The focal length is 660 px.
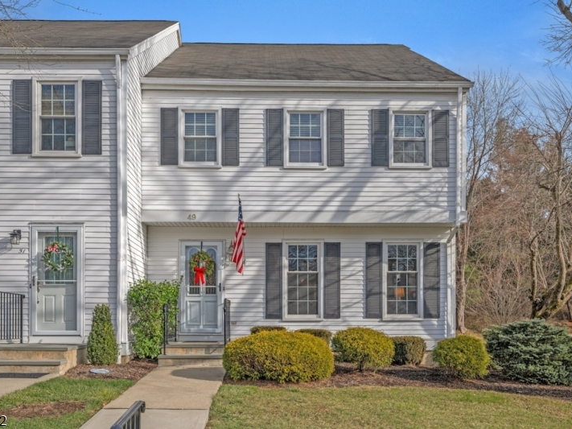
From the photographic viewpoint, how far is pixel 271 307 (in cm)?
1388

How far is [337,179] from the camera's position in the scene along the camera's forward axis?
1366cm

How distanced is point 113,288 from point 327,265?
4545 millimetres

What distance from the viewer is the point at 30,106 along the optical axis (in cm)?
1182

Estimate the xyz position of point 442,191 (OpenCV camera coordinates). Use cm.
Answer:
(325, -47, 1375)

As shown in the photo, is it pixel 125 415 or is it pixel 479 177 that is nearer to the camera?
pixel 125 415

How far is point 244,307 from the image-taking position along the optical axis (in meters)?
13.9

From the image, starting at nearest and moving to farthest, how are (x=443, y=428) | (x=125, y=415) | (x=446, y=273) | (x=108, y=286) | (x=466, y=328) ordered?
(x=125, y=415) < (x=443, y=428) < (x=108, y=286) < (x=446, y=273) < (x=466, y=328)

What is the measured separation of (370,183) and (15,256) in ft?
23.0

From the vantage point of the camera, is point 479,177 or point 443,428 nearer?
point 443,428

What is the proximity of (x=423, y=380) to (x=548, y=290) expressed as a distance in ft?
19.1

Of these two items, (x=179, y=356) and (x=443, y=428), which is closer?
(x=443, y=428)

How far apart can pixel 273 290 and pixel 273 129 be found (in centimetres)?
338

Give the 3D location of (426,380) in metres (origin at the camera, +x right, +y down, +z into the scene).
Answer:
(2.25, 2.65, 10.64)

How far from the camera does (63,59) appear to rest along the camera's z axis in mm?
11853

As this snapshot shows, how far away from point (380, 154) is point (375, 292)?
2891 mm

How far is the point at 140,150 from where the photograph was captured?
13.4m

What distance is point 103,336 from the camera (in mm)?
11368

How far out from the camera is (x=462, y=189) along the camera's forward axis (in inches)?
545

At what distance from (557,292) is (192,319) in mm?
7895

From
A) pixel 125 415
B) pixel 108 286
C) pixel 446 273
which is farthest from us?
pixel 446 273

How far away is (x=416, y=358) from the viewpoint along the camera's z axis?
13.1 metres

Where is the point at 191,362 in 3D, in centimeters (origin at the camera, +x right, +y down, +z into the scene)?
(-170, 267, 1189)
